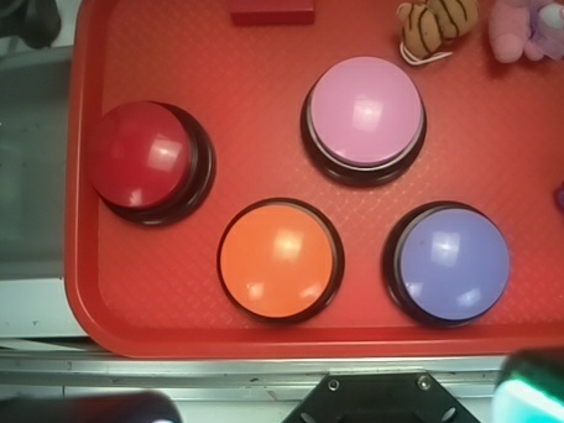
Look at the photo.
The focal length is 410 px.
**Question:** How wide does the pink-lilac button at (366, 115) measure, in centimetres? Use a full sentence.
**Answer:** The pink-lilac button at (366, 115) has a width of 7.6 cm.

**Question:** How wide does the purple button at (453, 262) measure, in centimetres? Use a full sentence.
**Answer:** The purple button at (453, 262) has a width of 7.4 cm.

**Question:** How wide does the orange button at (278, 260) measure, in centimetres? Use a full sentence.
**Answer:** The orange button at (278, 260) has a width of 8.0 cm.

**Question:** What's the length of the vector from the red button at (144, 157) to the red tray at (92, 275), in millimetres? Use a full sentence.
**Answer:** The estimated distance from the red tray at (92, 275) to the red button at (144, 157) is 99 mm.

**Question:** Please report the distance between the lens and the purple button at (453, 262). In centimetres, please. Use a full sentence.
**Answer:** The distance between the lens and the purple button at (453, 262) is 25.7 cm.

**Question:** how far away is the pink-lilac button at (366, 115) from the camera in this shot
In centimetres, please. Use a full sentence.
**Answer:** Looking through the camera, the pink-lilac button at (366, 115) is about 26.2 cm away.

